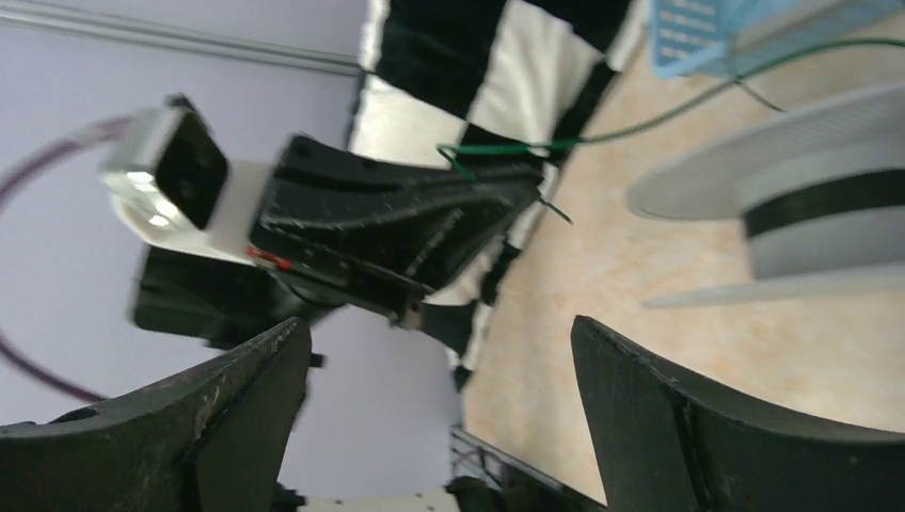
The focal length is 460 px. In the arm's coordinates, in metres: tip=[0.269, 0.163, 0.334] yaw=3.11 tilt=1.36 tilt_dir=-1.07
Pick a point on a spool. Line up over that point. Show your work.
Spool: pixel (803, 176)
Going straight down, the gripper lands: right of the image
Offset right in the image ≈ 0.015 m (measured in the arm's xy plane; from this camera angle, the point appears left of the landing spot)
Offset up in the image ≈ 0.068 m
Image right, in the arm's axes = (cos(yaw), sin(yaw)) = (cos(3.11), sin(3.11)) = (-1.000, 0.032)
Image up, in the arm's axes = (-sin(yaw), cos(yaw)) = (-0.032, -1.000)
Move = offset right × image right + offset up × image up = 0.015 × (-1.000, 0.032) + 0.068 × (-0.032, -1.000) = (-0.017, -0.068) m
Goal = tip + move = (0.269, 0.163) + (-0.017, -0.068) = (0.252, 0.095) m
Distance to move = √((-0.017)² + (-0.068)²) = 0.070 m
Lined up to begin with (within 0.02 m)? 0.070 ≥ 0.02, so no
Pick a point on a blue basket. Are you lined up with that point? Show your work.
Blue basket: pixel (693, 24)
Going straight down, the gripper lands: right of the image
Offset right in the image ≈ -0.105 m
Offset up in the image ≈ 0.247 m
Image right, in the arm's axes = (cos(yaw), sin(yaw)) = (cos(3.11), sin(3.11)) = (-1.000, 0.032)
Image up, in the arm's axes = (-sin(yaw), cos(yaw)) = (-0.032, -1.000)
Move = offset right × image right + offset up × image up = -0.105 × (-1.000, 0.032) + 0.247 × (-0.032, -1.000) = (0.097, -0.250) m
Goal = tip + move = (0.269, 0.163) + (0.097, -0.250) = (0.366, -0.087) m
Distance to move = √(0.097² + (-0.250)²) = 0.268 m
Lined up (within 0.02 m)? 0.268 ≥ 0.02, so no
